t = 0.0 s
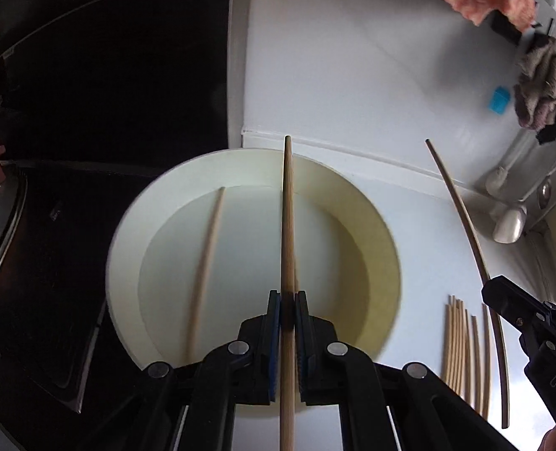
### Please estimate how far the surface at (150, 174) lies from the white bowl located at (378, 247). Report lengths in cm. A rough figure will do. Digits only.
35

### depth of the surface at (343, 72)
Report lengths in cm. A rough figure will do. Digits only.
30

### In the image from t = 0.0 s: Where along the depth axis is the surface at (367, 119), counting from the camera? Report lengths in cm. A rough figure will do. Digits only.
35

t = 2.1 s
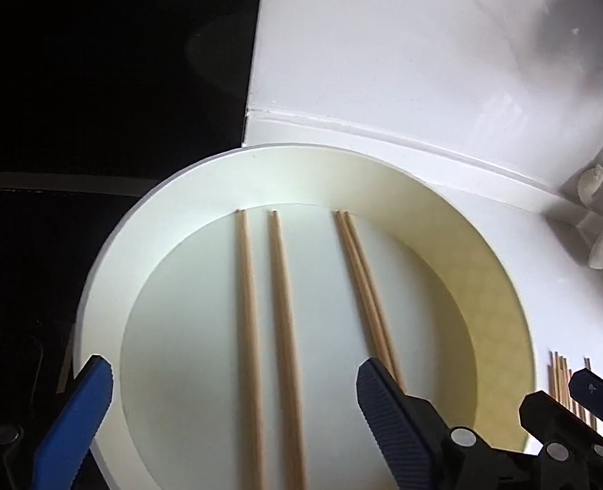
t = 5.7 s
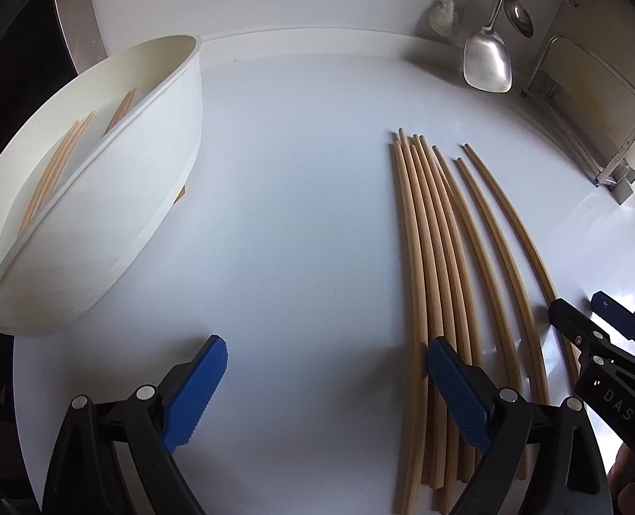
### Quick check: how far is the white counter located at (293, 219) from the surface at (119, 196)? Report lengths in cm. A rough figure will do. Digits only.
9

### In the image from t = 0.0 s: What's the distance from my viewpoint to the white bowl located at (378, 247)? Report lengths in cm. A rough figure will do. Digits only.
27

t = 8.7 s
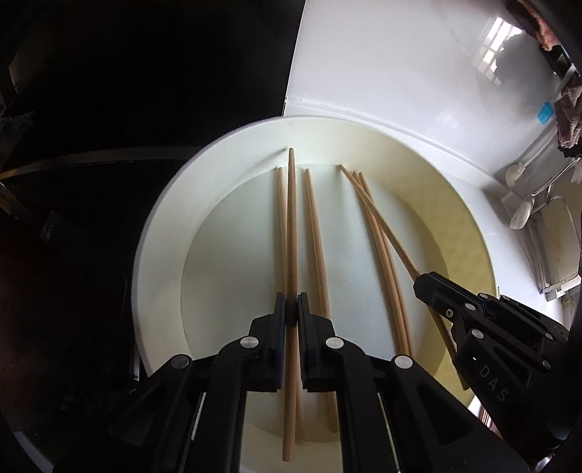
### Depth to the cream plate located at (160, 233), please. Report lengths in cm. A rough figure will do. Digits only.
12

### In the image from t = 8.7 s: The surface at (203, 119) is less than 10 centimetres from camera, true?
no

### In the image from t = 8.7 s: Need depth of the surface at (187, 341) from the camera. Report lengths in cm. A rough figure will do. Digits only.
14

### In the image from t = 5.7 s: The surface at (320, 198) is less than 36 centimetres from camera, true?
yes

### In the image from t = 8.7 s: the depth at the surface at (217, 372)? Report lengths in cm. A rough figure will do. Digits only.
6

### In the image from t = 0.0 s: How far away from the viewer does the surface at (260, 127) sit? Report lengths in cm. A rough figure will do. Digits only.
40

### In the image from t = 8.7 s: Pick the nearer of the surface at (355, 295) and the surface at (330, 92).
surface at (355, 295)

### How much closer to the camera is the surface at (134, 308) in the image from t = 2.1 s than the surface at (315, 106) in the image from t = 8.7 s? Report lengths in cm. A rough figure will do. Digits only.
4

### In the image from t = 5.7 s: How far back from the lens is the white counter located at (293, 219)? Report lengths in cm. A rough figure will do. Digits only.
15

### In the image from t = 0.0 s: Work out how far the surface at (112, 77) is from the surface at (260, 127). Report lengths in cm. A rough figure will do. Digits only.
25

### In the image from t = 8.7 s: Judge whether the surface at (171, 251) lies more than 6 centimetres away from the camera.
yes

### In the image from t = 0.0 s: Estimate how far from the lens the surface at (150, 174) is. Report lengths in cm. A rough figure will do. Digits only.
38

